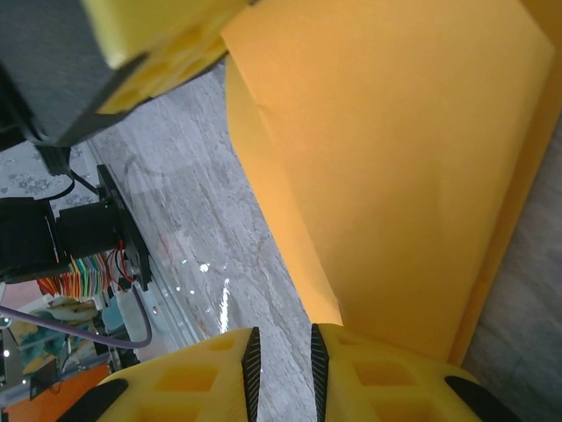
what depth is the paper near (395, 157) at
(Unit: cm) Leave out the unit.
6.3

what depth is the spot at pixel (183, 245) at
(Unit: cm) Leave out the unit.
23.4

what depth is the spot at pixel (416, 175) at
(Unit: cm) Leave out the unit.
6.2

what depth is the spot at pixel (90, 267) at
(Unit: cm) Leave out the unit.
79.3

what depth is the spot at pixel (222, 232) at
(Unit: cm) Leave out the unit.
16.7

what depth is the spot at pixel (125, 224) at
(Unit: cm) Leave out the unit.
38.3

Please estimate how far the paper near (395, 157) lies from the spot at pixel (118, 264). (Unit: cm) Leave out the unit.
43.6

